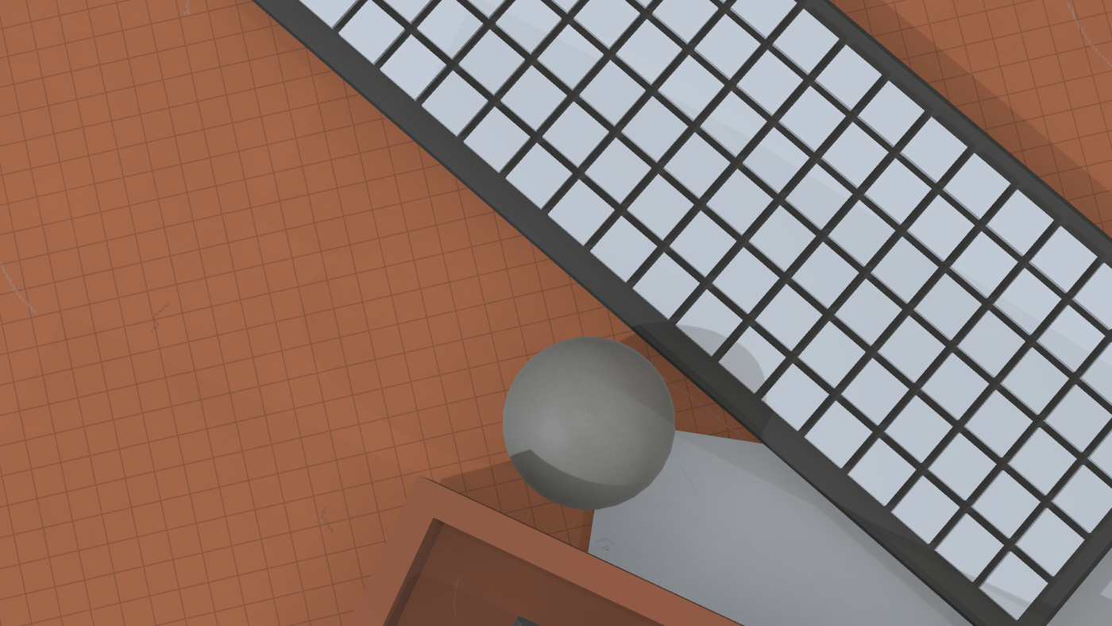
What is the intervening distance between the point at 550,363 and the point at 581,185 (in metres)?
0.070

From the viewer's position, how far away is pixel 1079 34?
0.685 metres

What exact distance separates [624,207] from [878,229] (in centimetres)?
8.6

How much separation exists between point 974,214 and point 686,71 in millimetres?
109

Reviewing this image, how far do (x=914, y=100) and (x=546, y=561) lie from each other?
8.21 inches

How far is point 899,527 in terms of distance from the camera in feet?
2.133

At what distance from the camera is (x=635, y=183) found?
2.164ft

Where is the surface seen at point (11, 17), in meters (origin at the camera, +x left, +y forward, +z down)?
(0.191, 0.685, -0.104)

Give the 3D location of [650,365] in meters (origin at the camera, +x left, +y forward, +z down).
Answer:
(-0.031, 0.632, 0.017)

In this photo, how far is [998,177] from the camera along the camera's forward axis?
66.0 cm

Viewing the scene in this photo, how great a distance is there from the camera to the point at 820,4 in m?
0.669

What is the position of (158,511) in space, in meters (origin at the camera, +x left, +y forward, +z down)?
(0.136, 0.667, 0.068)

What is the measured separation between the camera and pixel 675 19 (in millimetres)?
666

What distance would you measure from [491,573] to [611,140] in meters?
0.152

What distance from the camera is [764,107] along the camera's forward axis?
0.662 meters

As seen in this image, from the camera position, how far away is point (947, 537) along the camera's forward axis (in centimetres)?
64.7

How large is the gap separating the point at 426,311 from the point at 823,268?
0.137 metres

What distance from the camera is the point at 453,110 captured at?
66.2cm
